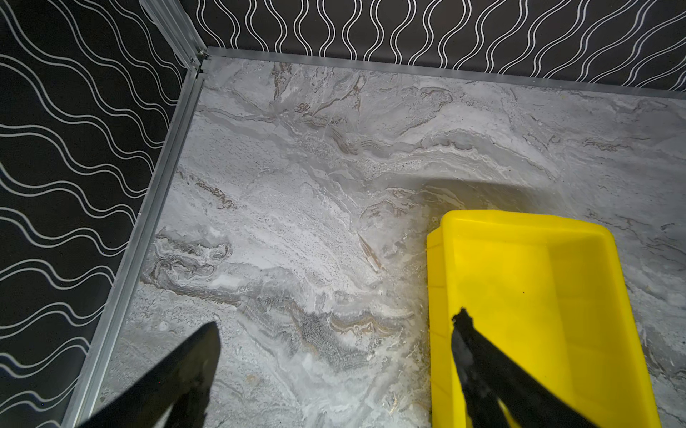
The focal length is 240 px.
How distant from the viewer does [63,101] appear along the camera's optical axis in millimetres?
275

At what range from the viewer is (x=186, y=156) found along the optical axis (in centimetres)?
37.0

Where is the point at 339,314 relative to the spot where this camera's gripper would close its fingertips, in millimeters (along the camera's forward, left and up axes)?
(206, 0, -78)

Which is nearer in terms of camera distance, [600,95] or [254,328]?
[254,328]

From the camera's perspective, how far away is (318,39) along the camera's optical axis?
0.421 metres

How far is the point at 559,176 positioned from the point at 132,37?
25.99 inches

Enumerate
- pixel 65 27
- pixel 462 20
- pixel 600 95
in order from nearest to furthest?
pixel 65 27 → pixel 462 20 → pixel 600 95

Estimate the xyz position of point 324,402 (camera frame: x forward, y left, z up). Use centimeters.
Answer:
(27.4, 1.6, -21.2)

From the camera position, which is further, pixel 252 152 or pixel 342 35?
pixel 342 35

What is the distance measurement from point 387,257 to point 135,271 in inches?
13.73

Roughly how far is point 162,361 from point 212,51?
51.8 cm

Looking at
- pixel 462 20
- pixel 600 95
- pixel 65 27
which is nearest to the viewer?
pixel 65 27

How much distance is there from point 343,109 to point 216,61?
0.246 meters

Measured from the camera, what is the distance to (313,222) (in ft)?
1.106

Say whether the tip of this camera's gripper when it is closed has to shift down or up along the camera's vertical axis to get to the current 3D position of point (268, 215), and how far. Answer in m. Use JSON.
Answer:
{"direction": "up", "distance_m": 0.037}

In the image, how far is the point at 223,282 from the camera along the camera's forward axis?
316 millimetres

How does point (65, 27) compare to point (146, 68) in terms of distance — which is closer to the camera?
point (65, 27)

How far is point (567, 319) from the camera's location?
0.287m

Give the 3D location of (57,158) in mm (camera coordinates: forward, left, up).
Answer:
(276, 325, 51)

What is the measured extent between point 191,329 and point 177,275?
0.222ft

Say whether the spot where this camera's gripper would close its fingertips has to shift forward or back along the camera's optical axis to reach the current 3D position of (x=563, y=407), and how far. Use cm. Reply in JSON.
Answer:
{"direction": "back", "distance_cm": 3.8}

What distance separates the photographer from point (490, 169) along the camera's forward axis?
360 millimetres

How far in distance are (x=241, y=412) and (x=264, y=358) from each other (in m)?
0.056

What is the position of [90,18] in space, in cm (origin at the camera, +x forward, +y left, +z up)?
(29.4, 30.7, 21.7)

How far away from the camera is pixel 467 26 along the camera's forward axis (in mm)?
373

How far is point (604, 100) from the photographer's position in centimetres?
39.9

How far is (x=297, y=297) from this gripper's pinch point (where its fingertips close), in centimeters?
22.8
